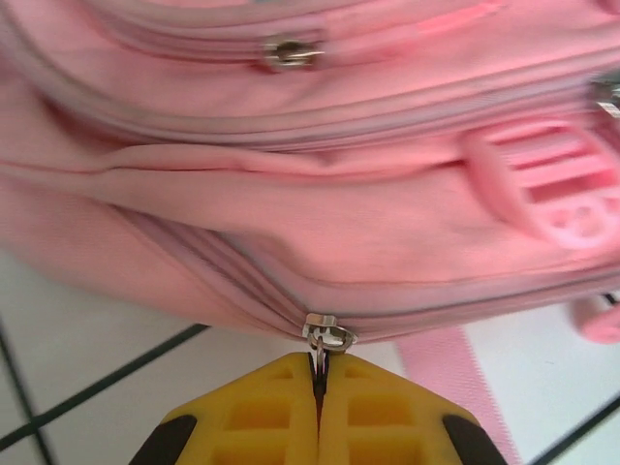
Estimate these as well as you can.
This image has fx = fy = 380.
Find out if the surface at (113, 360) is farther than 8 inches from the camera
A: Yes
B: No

B

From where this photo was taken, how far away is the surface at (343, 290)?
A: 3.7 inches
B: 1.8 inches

A

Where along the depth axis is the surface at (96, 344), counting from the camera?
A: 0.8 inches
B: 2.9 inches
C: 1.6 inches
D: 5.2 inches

D

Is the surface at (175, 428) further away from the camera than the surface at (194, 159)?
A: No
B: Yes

A

